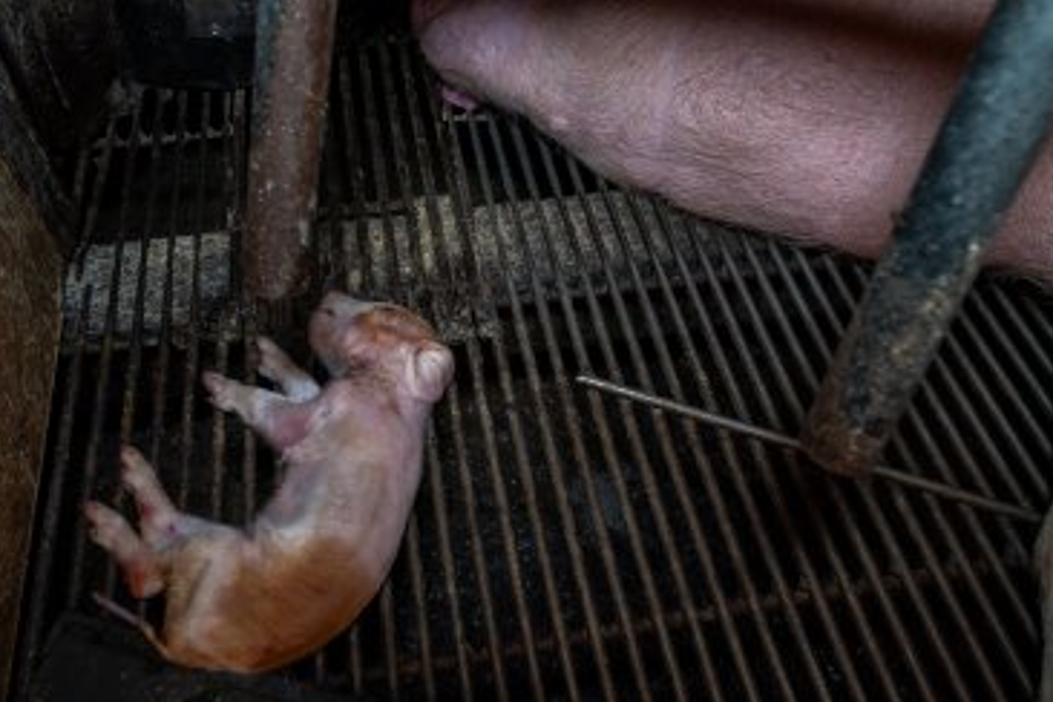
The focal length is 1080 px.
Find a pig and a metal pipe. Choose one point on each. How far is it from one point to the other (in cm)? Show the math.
Pig: at (306, 504), depth ≈ 55.9 cm
Metal pipe: at (1008, 102), depth ≈ 38.6 cm
Difference in the image plane ≈ 33.5 cm
Depth difference = 55.9 − 38.6 = 17.3 cm
Straight-line distance = √(difference in the image plane² + depth difference²) = √(33.5² + 17.3²) = 37.7 cm
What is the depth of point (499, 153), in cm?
83.6
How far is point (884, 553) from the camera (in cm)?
64.0
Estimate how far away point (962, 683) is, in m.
0.585
